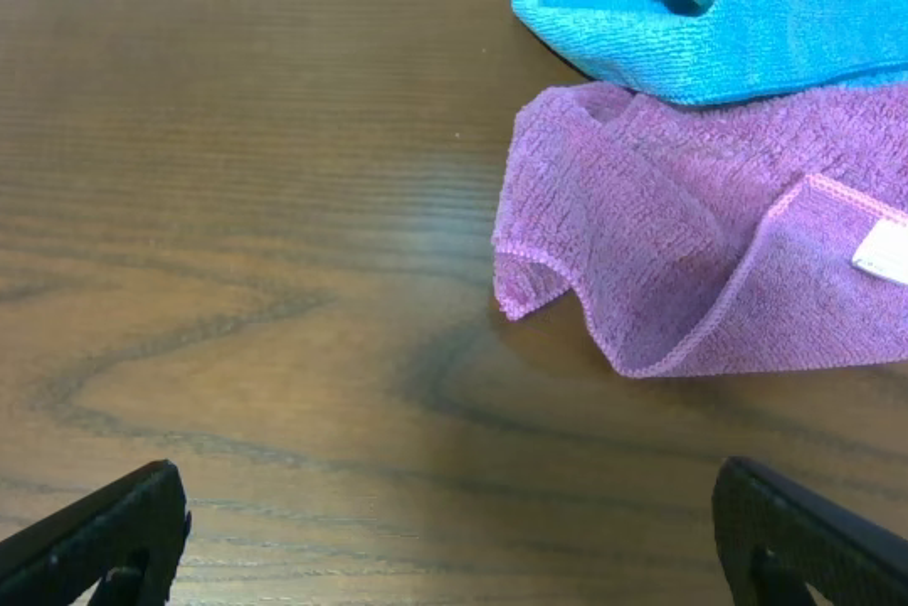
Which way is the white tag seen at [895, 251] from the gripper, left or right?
right

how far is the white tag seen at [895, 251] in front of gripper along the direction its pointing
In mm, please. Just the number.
129

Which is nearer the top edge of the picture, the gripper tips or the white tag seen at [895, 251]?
the white tag seen at [895, 251]

